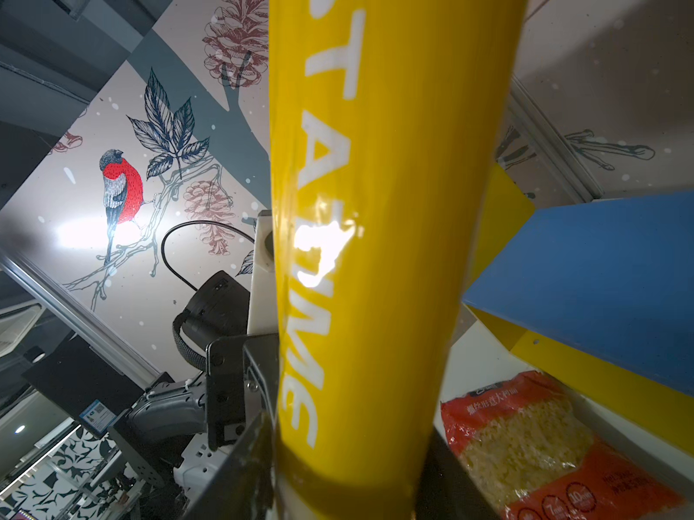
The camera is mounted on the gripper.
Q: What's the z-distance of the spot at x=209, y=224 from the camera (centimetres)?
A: roughly 68.1 cm
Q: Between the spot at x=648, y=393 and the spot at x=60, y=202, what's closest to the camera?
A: the spot at x=648, y=393
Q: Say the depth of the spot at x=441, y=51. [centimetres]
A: roughly 4.5 cm
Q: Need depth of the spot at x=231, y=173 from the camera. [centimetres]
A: roughly 66.9 cm
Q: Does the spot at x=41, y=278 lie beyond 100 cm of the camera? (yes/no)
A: no
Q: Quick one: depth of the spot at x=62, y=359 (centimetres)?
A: roughly 71.4 cm
